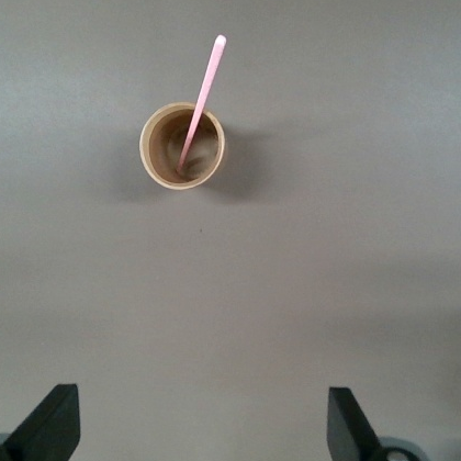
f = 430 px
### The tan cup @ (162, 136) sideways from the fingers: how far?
6.5 cm to the left

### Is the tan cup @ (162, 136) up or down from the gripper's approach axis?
up

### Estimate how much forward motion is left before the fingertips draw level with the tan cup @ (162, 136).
around 31.9 cm

